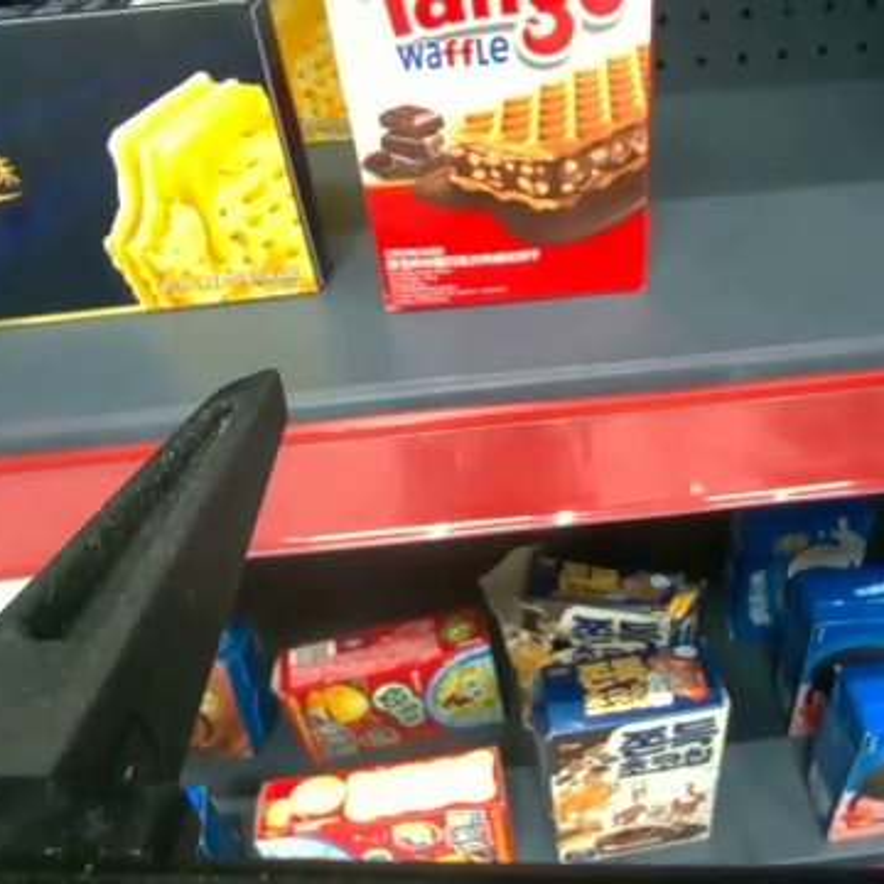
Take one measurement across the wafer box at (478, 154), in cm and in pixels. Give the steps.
Physical size ≈ 9.5 cm
Opposite edges: (357, 154), (649, 154)
Apparent size = 649 - 357 = 292 px
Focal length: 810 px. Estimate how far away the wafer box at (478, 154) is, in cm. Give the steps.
Depth = focal length · physical size / apparent size = 810 · 9.5 / 292 = 26.4 cm
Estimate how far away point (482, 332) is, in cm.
28.4
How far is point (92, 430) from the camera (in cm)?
25.5
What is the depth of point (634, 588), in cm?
52.0
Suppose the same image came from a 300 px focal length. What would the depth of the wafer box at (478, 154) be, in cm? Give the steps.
Depth = focal length · physical size / apparent size = 300 · 9.5 / 292 = 9.8 cm
